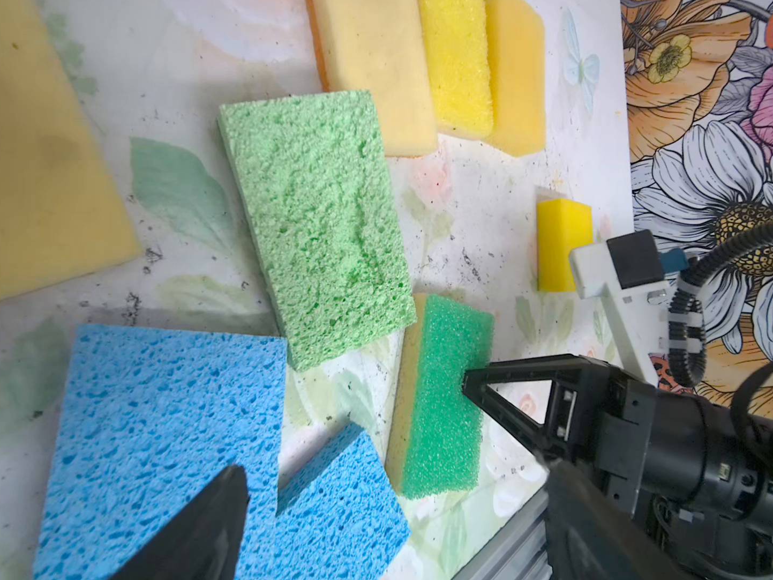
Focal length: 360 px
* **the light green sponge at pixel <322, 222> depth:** 0.172 m.
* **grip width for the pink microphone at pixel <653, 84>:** Not found.
